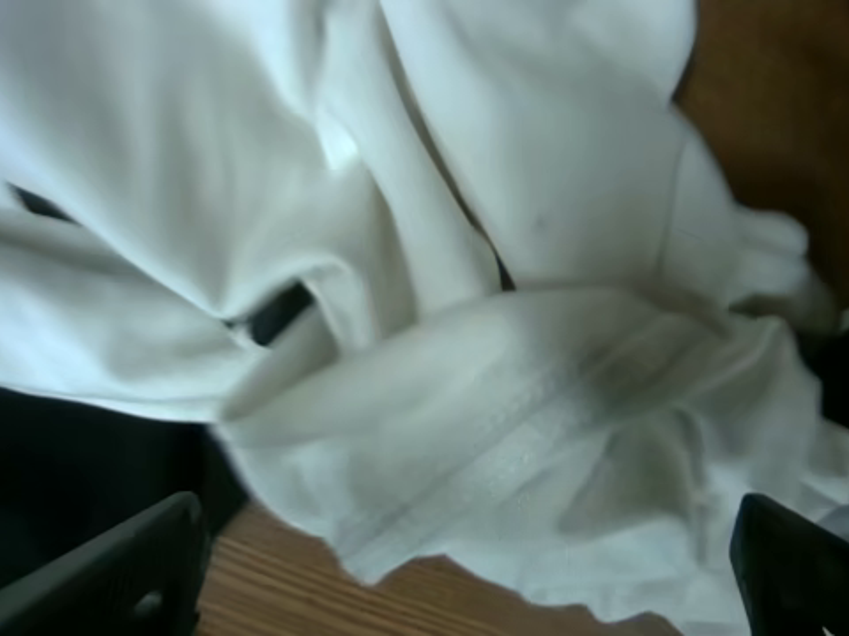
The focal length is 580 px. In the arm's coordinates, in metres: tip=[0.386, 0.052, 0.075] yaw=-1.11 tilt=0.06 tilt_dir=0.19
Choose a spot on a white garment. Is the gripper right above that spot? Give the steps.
White garment: at (492, 407)
Spot straight below the gripper: (469, 402)
Error right in the image ≈ 0.005 m
Error up in the image ≈ 0.000 m
Image right, in the arm's axes = (cos(yaw), sin(yaw)) = (cos(-1.11), sin(-1.11)) = (0.445, -0.896)
Image up, in the arm's axes = (-sin(yaw), cos(yaw)) = (0.896, 0.445)
Move = error right × image right + error up × image up = 0.005 × (0.445, -0.896) + 0.000 × (0.896, 0.445) = (0.002, -0.004) m
Target = tip + move = (0.386, 0.052) + (0.002, -0.004) = (0.388, 0.048) m
Distance to move = √(0.002² + (-0.004)²) = 0.004 m
Lined up (within 0.02 m)? 0.004 < 0.02, so yes
